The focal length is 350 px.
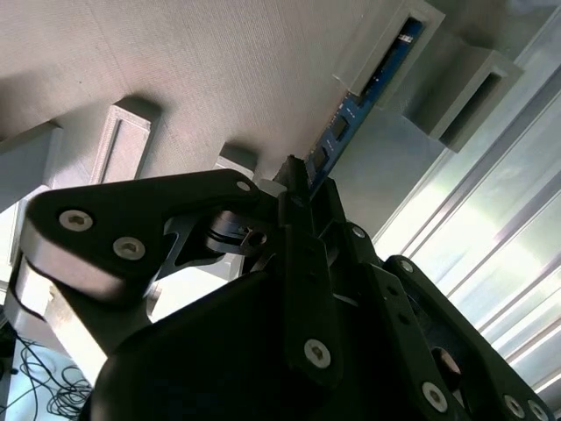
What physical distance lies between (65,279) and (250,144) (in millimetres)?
102

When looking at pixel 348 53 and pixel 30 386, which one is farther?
pixel 30 386

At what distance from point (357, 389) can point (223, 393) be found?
0.092 feet

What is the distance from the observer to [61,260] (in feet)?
0.23

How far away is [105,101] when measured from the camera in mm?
149

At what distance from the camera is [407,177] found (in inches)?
6.53

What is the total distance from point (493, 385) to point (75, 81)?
17.9cm

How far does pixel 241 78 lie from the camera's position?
14.3 cm

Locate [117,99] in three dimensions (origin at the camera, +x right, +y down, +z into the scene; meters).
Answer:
(-0.070, -0.047, 0.149)

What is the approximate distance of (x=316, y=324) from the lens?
7.3cm

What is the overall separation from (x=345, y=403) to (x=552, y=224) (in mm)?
181

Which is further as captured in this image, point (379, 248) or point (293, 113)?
point (379, 248)

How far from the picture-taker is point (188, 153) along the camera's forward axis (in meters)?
0.16

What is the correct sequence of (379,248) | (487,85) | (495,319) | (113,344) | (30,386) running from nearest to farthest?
(113,344), (487,85), (379,248), (495,319), (30,386)

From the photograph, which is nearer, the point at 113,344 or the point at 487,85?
the point at 113,344

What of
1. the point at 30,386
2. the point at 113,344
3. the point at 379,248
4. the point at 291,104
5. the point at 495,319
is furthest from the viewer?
the point at 30,386

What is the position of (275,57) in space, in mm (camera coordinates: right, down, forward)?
(-2, -60, 139)

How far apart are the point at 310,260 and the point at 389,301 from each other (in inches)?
0.89

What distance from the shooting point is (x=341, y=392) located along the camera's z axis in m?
0.07

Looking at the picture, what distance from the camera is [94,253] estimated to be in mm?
70

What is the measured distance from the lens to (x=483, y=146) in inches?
6.40

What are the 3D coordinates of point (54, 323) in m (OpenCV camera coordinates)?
(-0.047, 0.024, 0.073)

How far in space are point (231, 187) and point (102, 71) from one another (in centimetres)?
8.2
